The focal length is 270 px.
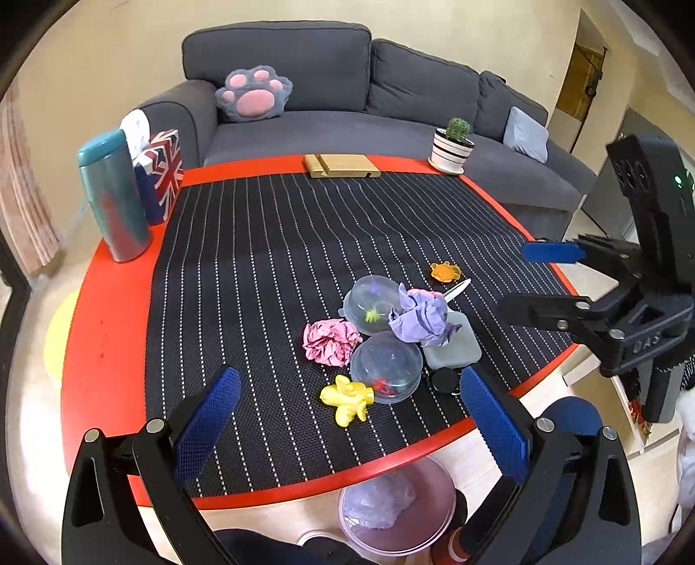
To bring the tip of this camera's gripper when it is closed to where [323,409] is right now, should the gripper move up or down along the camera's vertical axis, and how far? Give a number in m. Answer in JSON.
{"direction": "down", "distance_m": 0.053}

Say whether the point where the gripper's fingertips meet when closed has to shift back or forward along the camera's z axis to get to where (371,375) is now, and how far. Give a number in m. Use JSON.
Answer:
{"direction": "forward", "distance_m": 0.065}

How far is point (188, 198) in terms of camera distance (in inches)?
13.43

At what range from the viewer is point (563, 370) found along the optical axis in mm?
806

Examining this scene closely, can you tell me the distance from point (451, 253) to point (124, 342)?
1.303 feet

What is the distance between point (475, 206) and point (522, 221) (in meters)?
0.993

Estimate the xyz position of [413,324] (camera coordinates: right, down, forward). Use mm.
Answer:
(46, 22, 188)

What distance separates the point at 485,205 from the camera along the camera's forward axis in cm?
47.1

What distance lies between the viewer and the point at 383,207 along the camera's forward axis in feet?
1.270

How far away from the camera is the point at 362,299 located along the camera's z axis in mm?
236

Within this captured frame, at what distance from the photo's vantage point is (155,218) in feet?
0.935

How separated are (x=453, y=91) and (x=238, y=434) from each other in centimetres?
150.7

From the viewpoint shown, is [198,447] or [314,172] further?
[314,172]

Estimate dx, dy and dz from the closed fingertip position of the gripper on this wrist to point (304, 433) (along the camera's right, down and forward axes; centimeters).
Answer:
(-3.3, 6.7, 4.4)

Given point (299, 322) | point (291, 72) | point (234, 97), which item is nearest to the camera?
point (299, 322)

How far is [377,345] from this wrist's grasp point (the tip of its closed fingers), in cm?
7.8

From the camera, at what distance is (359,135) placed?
0.727 meters

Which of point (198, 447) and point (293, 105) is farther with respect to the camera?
point (293, 105)

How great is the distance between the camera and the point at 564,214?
49.36 inches

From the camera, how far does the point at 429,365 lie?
0.220 meters

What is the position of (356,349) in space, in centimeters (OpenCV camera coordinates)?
(0.5, 4.3, 20.7)

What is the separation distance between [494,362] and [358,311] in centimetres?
15.0

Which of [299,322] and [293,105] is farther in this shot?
[293,105]

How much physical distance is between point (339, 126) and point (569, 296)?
899 mm

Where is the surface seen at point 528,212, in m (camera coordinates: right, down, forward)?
(0.934, -0.429, 1.125)

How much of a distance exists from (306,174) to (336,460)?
1.380ft

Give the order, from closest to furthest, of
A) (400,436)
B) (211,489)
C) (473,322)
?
1. (211,489)
2. (400,436)
3. (473,322)
